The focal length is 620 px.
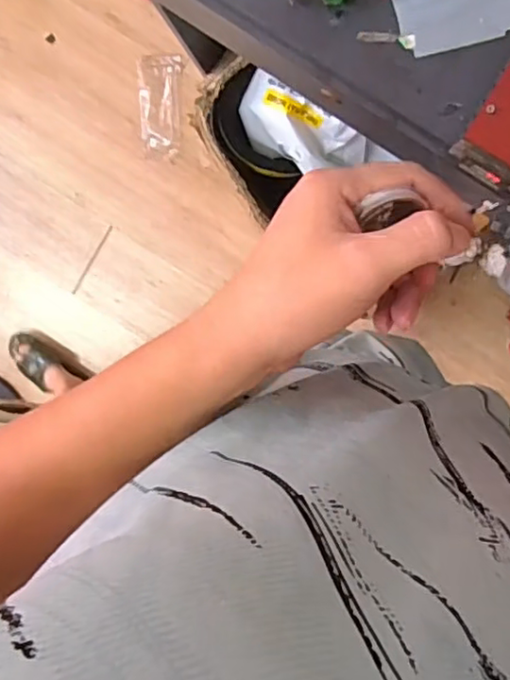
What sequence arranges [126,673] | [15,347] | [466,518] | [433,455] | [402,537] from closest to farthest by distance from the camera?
[126,673] < [402,537] < [466,518] < [433,455] < [15,347]

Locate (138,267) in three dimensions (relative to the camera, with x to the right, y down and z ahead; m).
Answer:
(-0.266, -0.165, 1.428)

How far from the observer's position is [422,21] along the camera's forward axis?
0.577m

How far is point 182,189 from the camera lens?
1.408 meters

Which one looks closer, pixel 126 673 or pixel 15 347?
pixel 126 673

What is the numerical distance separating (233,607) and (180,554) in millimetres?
26

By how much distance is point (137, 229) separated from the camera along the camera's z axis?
1429 millimetres

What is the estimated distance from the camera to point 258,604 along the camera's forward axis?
190 millimetres

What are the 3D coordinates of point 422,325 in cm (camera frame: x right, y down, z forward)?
(37.4, -3.2, 137.5)

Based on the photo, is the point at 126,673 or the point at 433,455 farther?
the point at 433,455

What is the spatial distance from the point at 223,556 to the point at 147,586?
2.7 cm

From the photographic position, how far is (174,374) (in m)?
0.305

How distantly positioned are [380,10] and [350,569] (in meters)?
0.545

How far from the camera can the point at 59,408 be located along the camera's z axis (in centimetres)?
32.5

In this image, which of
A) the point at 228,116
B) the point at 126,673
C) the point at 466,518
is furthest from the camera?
the point at 228,116

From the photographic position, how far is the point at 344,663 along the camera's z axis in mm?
184

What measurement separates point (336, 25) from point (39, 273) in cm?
108.3

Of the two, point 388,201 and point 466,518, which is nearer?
point 466,518

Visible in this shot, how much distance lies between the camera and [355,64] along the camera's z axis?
0.609 metres

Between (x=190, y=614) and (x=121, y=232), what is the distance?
4.346ft

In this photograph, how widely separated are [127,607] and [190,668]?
2.6 cm

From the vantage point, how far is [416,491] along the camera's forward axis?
270 mm

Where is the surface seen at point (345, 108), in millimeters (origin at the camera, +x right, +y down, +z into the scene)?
(95, -244, 653)
